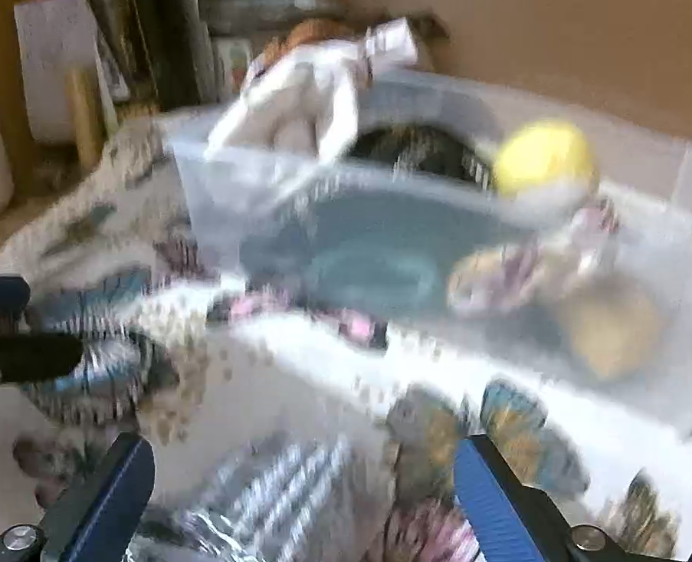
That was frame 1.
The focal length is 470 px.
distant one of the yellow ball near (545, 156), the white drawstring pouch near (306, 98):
the white drawstring pouch
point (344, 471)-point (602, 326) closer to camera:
point (344, 471)
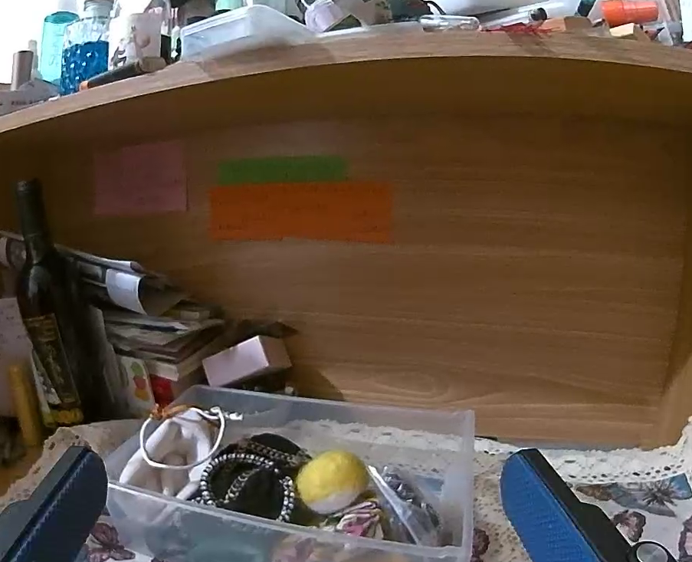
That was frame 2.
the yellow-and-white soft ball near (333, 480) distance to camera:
11.0 in
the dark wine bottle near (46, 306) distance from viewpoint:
15.0 in
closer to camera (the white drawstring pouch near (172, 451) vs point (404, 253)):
the white drawstring pouch near (172, 451)
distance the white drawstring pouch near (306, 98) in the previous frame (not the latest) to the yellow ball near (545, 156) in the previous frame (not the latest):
4.4 in
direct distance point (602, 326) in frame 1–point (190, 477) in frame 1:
6.1 in
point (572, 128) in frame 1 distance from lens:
7.1 in
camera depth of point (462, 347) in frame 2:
19.1 in
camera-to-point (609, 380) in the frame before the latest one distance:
6.6 in
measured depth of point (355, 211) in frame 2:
19.1 in
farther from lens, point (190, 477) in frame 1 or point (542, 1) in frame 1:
point (542, 1) in frame 1
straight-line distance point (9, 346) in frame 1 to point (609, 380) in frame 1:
8.8 in
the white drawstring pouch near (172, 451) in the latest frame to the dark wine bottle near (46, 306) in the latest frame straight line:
7.8 in
